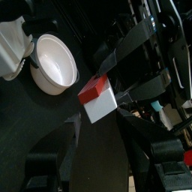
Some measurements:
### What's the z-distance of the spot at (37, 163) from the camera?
About 6.9 centimeters

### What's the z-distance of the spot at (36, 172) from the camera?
About 6.8 centimeters

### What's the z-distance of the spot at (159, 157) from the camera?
About 7.1 centimeters

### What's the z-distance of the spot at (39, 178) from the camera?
About 6.9 centimeters

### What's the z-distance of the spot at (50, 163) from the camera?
About 6.9 centimeters

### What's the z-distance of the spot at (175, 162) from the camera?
About 7.1 centimeters

